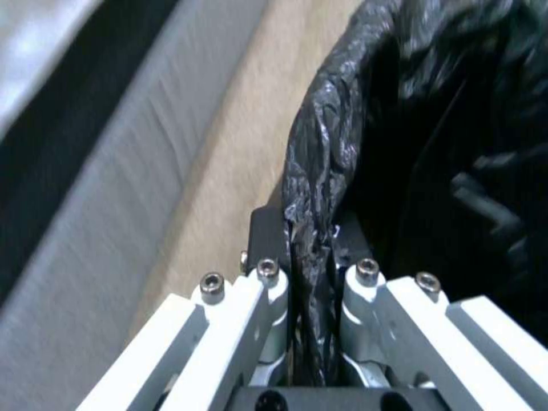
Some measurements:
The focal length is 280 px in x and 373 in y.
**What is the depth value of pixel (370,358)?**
Depth: 9.6 cm.

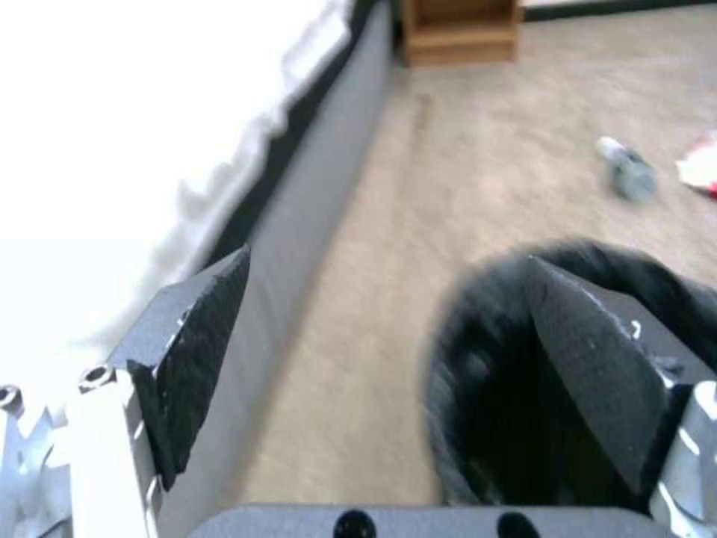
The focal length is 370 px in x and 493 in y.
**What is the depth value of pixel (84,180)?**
Depth: 27.5 cm.

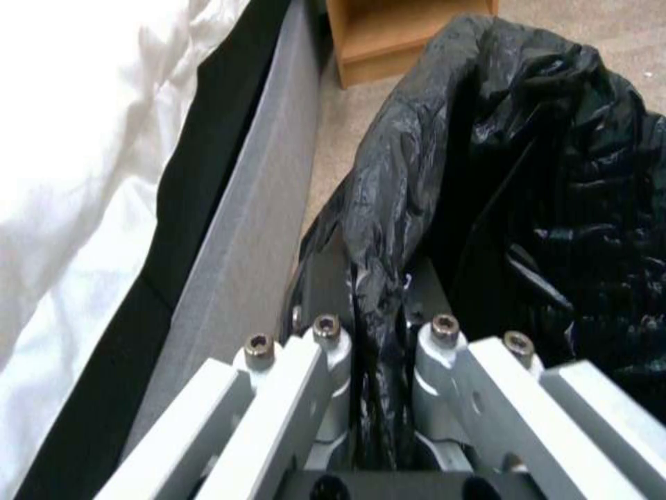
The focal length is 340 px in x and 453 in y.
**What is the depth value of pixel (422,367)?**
Depth: 9.0 cm.

